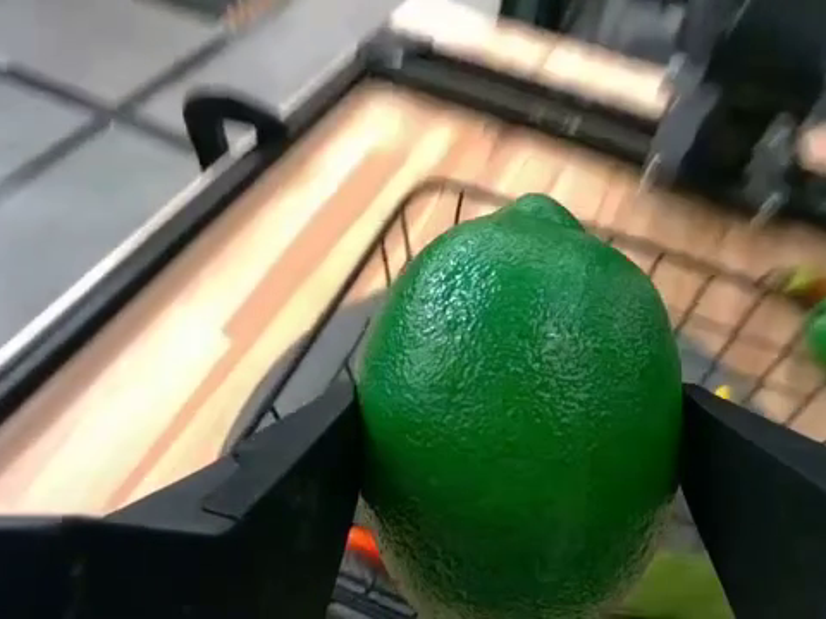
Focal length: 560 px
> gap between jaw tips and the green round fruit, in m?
approximately 0.028 meters
